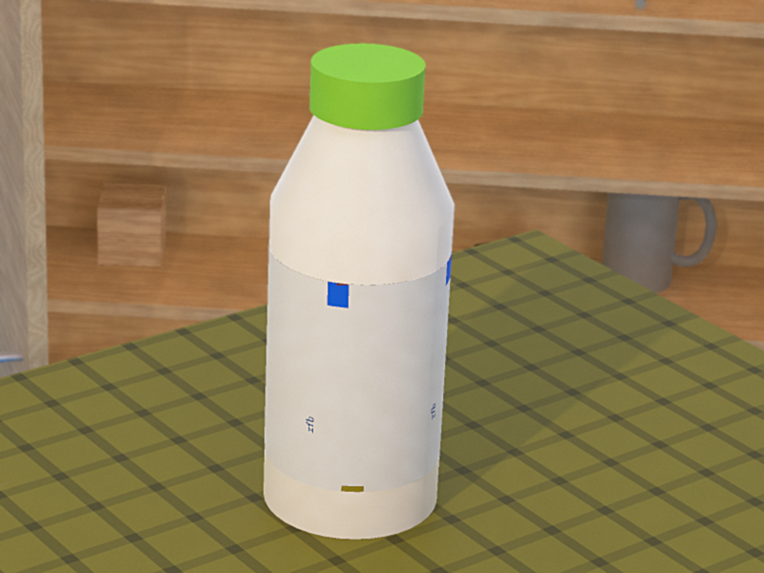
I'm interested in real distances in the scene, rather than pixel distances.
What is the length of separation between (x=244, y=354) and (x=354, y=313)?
0.440ft

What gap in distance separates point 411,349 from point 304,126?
147.3 cm

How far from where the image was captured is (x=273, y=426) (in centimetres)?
64.7

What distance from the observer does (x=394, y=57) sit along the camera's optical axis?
0.62 metres

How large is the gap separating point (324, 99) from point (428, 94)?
155.4cm

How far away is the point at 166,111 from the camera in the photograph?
6.921ft

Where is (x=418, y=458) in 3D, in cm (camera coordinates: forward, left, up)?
(64.5, -1.0, -4.7)

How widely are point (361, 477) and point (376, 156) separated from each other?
9.1 cm

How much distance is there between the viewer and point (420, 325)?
626 mm

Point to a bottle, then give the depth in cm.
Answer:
(357, 304), 61.6 cm

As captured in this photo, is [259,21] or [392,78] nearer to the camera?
[392,78]

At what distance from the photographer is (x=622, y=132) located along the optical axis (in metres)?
2.11

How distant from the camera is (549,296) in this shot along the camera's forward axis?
2.608 feet

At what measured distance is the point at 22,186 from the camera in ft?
5.33

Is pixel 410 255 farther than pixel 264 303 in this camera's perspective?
No

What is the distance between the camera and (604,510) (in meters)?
0.67

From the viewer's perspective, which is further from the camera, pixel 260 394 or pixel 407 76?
pixel 260 394

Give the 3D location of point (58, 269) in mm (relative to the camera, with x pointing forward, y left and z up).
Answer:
(2141, 295, 15)
